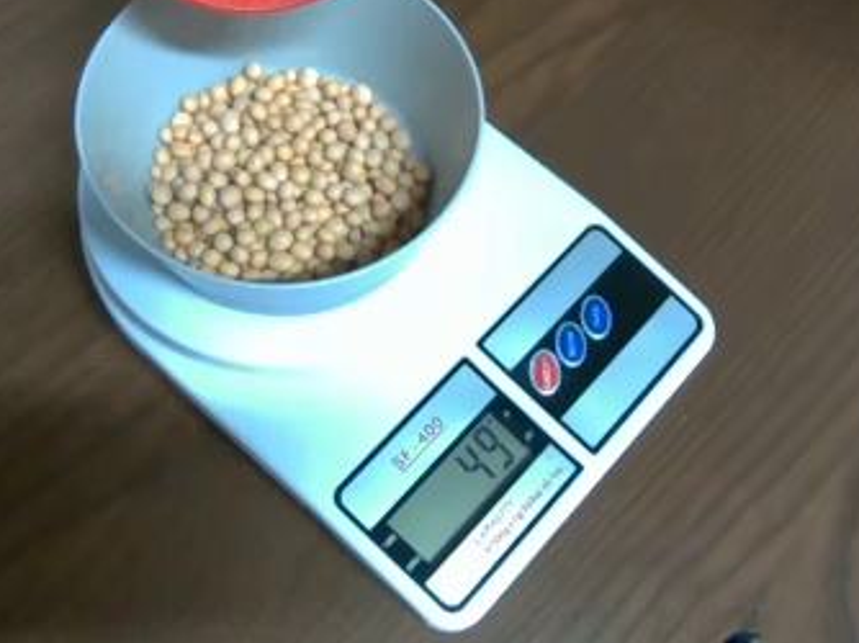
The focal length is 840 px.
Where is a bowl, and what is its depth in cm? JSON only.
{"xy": [376, 37], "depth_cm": 27.9}
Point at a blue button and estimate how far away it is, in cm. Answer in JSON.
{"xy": [595, 307], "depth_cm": 29.9}
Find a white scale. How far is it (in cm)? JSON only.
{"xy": [441, 405], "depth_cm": 28.4}
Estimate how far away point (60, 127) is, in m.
0.339
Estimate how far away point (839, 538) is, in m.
0.294
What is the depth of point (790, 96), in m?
0.355
